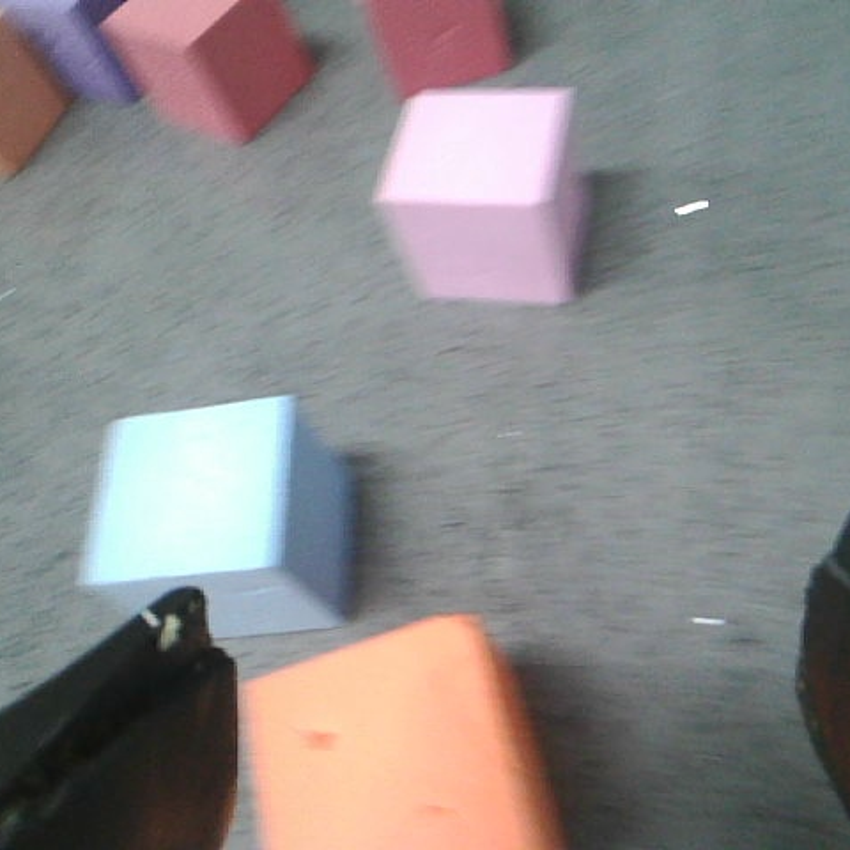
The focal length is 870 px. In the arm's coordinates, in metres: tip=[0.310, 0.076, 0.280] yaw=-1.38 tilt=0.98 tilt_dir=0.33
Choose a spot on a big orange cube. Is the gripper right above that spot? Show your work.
Big orange cube: at (394, 739)
Where the gripper would land: (634, 842)
Error right in the picture ≈ -0.053 m
Error up in the picture ≈ 0.017 m
Picture right, in the arm's axes = (cos(yaw), sin(yaw)) = (cos(-1.38), sin(-1.38)) = (0.190, -0.982)
Picture up, in the arm's axes = (-sin(yaw), cos(yaw)) = (0.982, 0.190)
Move = error right · picture right + error up · picture up = -0.053 · (0.190, -0.982) + 0.017 · (0.982, 0.190) = (0.007, 0.055) m
Target = tip + move = (0.310, 0.076) + (0.007, 0.055) = (0.317, 0.131) m
Distance to move = √(0.007² + 0.055²) = 0.055 m
Lined up (within 0.02 m)? 0.055 ≥ 0.02, so no
